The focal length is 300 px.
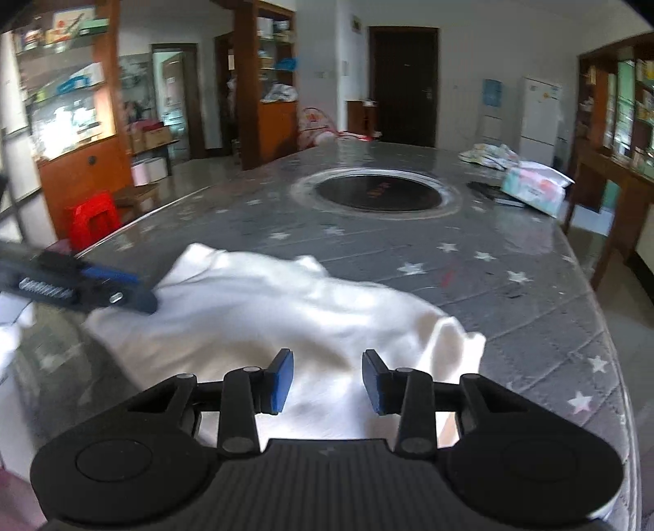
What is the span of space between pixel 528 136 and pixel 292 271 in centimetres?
402.0

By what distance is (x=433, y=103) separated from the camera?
11.826 ft

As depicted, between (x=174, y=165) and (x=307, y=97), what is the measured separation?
234.3 centimetres

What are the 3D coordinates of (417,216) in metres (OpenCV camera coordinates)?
(0.132, -0.097, 0.423)

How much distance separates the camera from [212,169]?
12.097ft

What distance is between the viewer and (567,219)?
1715mm

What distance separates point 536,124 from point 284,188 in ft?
12.581

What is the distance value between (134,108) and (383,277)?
4.958 metres

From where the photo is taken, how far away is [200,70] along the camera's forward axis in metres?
3.653

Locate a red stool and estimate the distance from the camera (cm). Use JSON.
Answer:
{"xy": [92, 219], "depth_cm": 139.2}

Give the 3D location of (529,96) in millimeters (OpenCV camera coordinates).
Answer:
(2440, -2257, 2532)

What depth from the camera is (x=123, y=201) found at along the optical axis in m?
1.651

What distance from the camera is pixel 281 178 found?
606 mm

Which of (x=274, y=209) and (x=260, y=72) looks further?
(x=260, y=72)

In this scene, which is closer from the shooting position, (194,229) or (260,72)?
(194,229)

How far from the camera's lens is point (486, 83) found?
299.8 centimetres

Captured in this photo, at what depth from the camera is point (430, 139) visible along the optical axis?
12.796ft

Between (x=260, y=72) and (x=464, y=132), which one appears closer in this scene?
(x=260, y=72)
